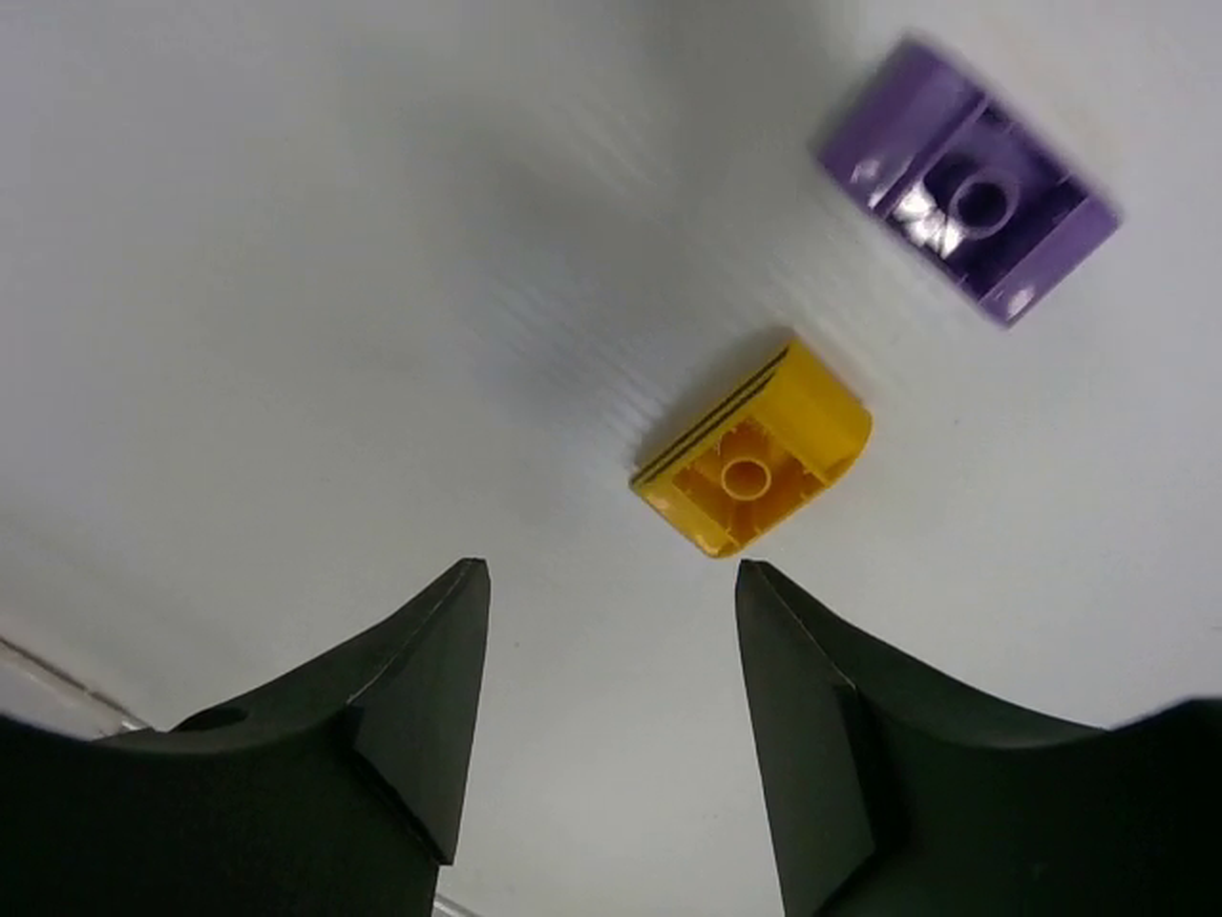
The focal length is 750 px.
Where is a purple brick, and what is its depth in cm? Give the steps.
Position in the image: (930, 153)
Edge pixels: (863, 96), (1070, 272)
Span in the image = sqrt((1070 - 863)**2 + (272 - 96)**2) = 272 px
Real span ~ 5.9 cm
Depth = focal length * real span / span in the image = 750 * 5.9 / 272 = 16.3 cm
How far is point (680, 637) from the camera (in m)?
0.255
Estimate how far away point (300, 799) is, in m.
0.060
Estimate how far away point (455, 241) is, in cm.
19.6
